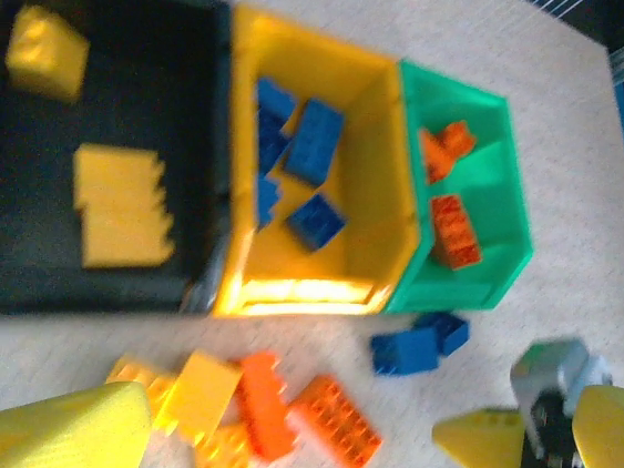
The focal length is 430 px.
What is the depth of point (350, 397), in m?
0.320
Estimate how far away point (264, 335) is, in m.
0.297
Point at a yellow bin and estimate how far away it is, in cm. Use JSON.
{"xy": [274, 276], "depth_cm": 26.0}
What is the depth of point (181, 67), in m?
0.290
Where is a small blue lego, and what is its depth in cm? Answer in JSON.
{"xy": [316, 223], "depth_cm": 30.9}
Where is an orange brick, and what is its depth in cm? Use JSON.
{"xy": [324, 406], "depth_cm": 28.4}
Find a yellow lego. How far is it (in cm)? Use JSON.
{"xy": [48, 54], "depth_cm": 23.6}
